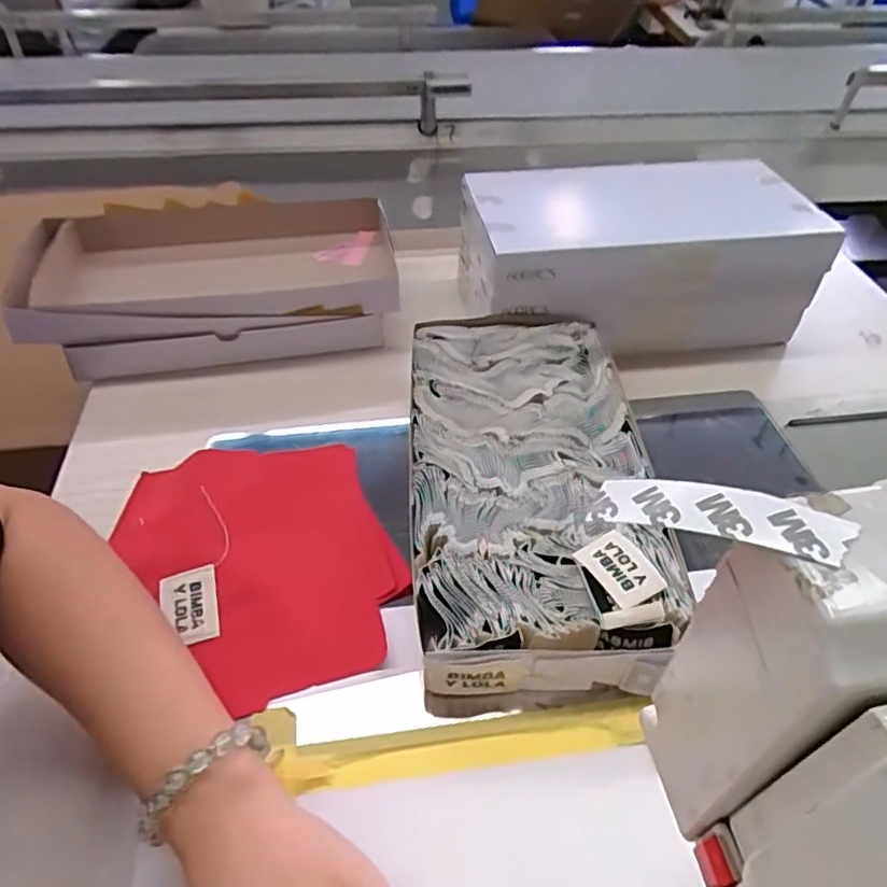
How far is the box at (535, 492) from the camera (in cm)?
45.8
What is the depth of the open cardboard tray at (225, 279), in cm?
62.8
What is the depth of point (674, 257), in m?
0.570
